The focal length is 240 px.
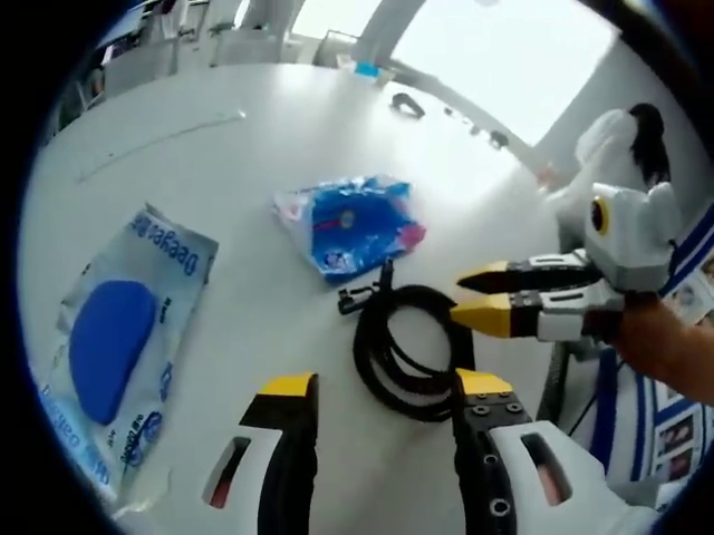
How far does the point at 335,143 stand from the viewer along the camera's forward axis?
12.39 inches

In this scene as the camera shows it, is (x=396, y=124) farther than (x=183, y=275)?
Yes

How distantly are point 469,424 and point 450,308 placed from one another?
5.55 inches

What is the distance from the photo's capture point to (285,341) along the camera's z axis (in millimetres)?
144

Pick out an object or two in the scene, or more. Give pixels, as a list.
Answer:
- blue lid (117, 334)

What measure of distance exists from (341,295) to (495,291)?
0.449ft

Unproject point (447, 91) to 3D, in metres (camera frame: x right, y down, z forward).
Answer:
(0.651, -1.718, 1.675)

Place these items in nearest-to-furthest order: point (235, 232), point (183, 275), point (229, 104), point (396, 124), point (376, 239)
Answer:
1. point (183, 275)
2. point (235, 232)
3. point (376, 239)
4. point (229, 104)
5. point (396, 124)

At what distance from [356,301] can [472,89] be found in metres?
2.344

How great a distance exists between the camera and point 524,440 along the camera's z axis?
0.051 metres

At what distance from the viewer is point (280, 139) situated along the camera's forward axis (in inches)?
10.61

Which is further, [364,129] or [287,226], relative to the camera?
[364,129]

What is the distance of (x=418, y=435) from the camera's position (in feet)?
0.463

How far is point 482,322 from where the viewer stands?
5.90 inches

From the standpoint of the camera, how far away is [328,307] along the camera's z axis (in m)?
0.171

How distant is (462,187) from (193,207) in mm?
427

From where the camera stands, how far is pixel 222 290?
0.142 meters

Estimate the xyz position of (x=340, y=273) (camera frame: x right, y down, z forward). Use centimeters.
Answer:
(-3.0, 0.0, 18.4)
